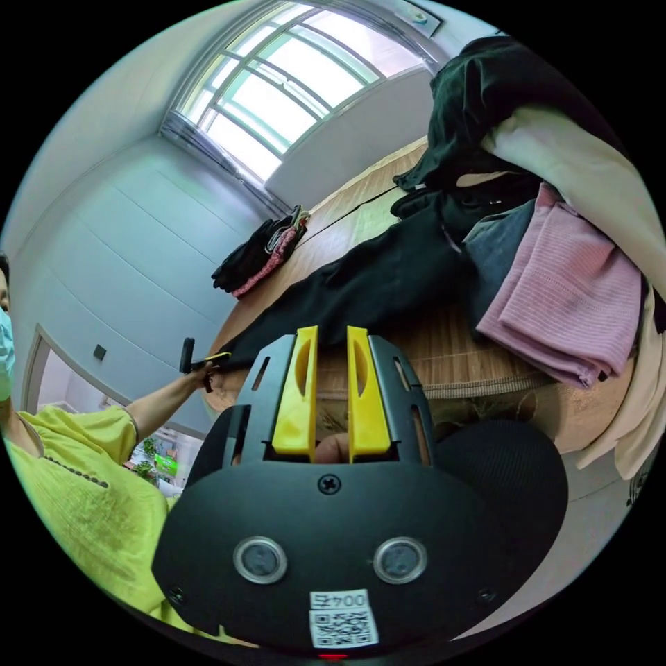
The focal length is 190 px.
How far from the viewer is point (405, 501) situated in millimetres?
39

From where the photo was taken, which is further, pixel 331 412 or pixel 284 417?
pixel 331 412

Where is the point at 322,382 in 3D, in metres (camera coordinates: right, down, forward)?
(-0.019, 0.068, 0.298)

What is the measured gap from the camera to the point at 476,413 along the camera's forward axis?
150mm

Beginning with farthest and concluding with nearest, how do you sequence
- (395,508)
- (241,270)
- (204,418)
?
(204,418)
(241,270)
(395,508)

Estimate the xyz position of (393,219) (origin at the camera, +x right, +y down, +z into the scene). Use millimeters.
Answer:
(153, -315, 443)

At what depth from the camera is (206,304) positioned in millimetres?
1612

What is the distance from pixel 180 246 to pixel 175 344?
998 mm

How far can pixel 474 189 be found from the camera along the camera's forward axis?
0.864 feet

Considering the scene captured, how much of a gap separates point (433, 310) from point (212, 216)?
102.12 inches

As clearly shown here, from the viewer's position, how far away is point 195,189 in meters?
1.58

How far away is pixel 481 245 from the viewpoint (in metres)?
0.19

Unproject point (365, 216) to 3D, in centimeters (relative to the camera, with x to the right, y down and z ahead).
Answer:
(10.2, -41.5, 57.7)

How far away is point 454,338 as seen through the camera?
19.4cm

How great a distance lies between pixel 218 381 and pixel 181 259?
162.5 centimetres

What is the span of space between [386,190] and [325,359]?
683 millimetres

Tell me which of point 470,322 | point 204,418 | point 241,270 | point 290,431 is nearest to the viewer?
point 290,431

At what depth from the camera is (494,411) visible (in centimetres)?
13.7

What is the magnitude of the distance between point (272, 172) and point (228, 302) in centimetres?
171.3

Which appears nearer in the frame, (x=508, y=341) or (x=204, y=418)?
(x=508, y=341)

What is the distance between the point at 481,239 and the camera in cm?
19.6

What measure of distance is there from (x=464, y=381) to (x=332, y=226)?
791mm

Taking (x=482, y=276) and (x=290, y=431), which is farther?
(x=482, y=276)
